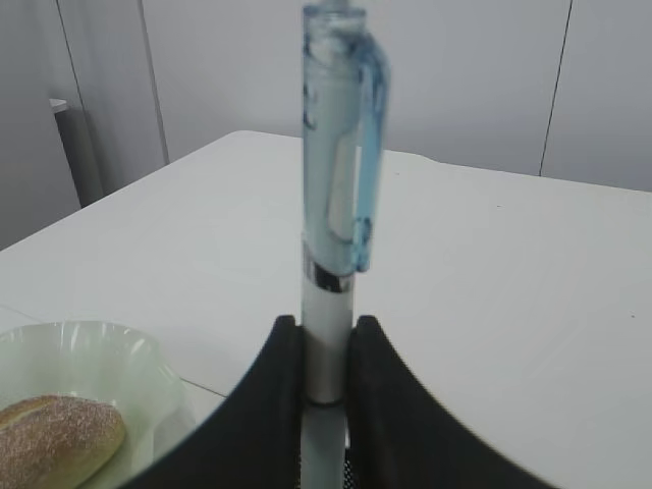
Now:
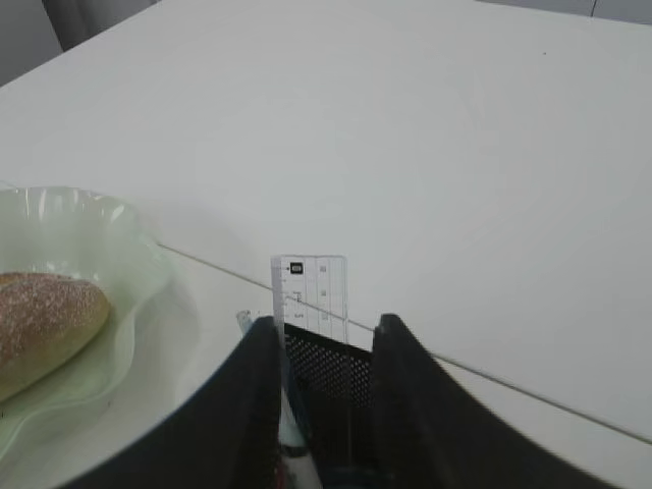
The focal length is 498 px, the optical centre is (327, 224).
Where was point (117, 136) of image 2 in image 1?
[136, 277]
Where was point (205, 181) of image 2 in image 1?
[211, 317]
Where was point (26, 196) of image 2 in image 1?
[62, 329]
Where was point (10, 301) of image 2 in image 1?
[49, 419]
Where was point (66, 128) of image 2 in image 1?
[91, 271]
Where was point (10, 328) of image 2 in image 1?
[47, 444]
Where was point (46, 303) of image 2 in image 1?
[78, 421]
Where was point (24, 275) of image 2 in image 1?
[59, 398]
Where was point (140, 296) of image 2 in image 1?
[154, 419]
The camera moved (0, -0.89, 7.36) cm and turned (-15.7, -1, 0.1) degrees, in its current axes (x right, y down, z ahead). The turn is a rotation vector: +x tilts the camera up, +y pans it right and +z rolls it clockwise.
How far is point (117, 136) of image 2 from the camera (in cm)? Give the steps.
In image 1: (136, 277)
Lens distortion: small
Corrected for the turn = (136, 277) rotated by (15.7, 1, -0.1) degrees = (144, 140)
Disparity in x = 144 - 117 = 27 px
Pixels from centre = 144 - 327 = -183 px
Depth = (focal length * move right - pixels from centre * move ahead) / disparity = (498 * 0 - (-183) * 7.36) / 27 = (0 - (-1346.88)) / 27 = 1346.88 / 27 = 49.9 cm
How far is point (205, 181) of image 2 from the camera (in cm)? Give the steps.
In image 1: (211, 317)
Lens distortion: small
Corrected for the turn = (211, 317) rotated by (15.7, 1, -0.1) degrees = (222, 179)
Disparity in x = 222 - 205 = 17 px
Pixels from centre = 222 - 327 = -105 px
Depth = (focal length * move right - pixels from centre * move ahead) / disparity = (498 * 0 - (-105) * 7.36) / 17 = (0 - (-772.8)) / 17 = 772.8 / 17 = 45.5 cm
